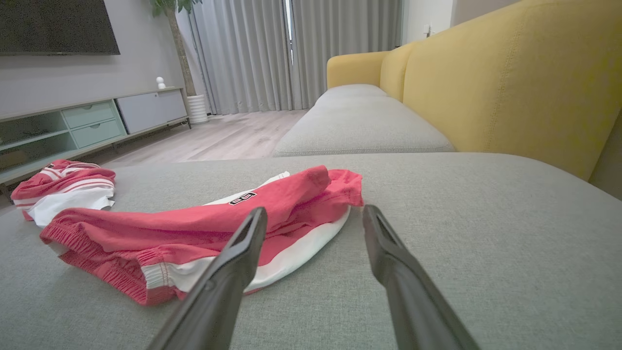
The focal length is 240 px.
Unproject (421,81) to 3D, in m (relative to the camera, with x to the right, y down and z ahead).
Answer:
(0.530, -0.542, 1.144)

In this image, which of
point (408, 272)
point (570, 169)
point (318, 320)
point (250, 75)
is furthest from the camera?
point (250, 75)

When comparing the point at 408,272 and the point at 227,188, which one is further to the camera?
the point at 227,188

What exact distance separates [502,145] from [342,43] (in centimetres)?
339.5

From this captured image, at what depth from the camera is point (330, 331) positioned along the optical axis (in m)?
0.187

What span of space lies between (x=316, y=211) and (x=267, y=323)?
114mm

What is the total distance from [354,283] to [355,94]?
68.77 inches

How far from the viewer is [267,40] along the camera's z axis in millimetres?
3452

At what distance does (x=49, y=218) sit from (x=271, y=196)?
1.097 feet

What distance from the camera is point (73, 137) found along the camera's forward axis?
5.651 ft

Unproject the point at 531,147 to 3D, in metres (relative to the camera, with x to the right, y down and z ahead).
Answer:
(0.541, -0.114, 0.568)

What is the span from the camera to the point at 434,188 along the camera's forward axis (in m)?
0.341

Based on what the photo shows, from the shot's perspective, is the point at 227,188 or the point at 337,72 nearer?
the point at 227,188

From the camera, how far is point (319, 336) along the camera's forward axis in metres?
0.185

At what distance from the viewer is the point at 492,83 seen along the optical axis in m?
0.556

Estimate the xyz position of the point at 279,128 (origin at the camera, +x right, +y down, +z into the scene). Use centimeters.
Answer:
(-35.5, -72.7, 263.9)

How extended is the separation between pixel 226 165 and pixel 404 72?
1.498 m

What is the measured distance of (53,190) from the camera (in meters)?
0.364

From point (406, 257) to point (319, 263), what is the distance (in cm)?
16.9

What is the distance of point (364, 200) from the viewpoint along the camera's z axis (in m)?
0.323

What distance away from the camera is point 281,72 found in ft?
11.889

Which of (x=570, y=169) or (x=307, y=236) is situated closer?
(x=307, y=236)

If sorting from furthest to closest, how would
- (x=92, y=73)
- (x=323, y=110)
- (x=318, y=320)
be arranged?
1. (x=92, y=73)
2. (x=323, y=110)
3. (x=318, y=320)
